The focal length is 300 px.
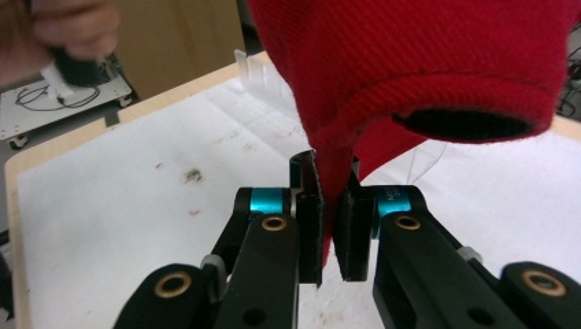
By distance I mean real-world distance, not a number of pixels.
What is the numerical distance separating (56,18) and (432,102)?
206 mm

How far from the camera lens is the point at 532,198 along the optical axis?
271 millimetres

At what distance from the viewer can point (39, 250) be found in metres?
0.284

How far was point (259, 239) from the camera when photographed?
66 millimetres

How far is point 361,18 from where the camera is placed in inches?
2.18

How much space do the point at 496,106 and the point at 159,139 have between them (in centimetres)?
40.3

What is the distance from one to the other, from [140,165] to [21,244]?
0.439ft

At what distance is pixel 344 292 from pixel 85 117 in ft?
6.097

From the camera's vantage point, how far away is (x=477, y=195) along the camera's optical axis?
279 mm

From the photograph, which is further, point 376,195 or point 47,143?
point 47,143

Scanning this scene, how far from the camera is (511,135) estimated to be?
0.253 feet

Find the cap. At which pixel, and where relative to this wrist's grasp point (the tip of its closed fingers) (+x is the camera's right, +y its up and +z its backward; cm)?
[411, 62], offset (1.4, 2.5, 5.7)

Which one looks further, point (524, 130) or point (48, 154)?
point (48, 154)

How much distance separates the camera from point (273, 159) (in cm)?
34.6

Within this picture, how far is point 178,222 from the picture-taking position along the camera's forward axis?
0.955 feet

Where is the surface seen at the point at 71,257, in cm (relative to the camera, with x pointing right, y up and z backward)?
(-20.3, -8.7, -27.5)

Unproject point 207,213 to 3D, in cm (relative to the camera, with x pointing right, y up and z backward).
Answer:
(-8.2, -4.9, -29.6)

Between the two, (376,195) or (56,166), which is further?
(56,166)
